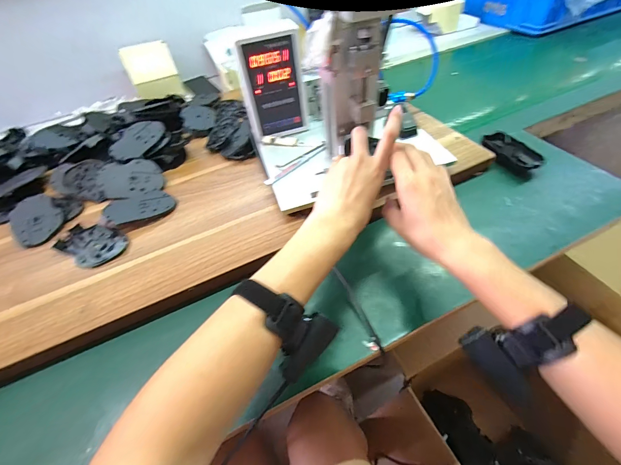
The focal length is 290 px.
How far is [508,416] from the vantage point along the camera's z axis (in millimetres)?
879

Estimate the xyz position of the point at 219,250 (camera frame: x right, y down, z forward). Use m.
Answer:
(-0.139, 0.028, 0.447)

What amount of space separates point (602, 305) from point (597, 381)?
75.0 cm

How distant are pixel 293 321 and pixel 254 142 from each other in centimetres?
42.0

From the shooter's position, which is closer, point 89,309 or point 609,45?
point 89,309

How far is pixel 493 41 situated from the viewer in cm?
106.2

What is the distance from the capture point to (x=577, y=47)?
1.182m

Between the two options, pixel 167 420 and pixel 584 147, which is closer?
pixel 167 420

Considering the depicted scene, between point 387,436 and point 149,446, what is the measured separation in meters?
0.576

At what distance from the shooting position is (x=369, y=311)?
384mm

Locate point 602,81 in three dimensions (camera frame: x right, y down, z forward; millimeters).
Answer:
(1030, -536, 1032)

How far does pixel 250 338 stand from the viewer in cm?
23.8

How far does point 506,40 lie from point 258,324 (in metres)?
1.325

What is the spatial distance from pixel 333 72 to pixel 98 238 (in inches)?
17.61

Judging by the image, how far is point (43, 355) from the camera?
35.9 centimetres

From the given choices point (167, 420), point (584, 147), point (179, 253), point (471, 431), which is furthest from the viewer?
point (584, 147)

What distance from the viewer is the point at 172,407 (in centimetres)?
19.9

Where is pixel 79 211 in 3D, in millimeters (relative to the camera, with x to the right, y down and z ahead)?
(-423, -38, 533)

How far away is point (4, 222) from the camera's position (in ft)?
1.691

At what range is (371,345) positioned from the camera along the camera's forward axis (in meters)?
0.356

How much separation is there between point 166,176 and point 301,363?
460 mm

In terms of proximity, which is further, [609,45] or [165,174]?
[609,45]

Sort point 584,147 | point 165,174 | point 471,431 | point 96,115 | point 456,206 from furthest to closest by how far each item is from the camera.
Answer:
point 584,147
point 471,431
point 96,115
point 165,174
point 456,206
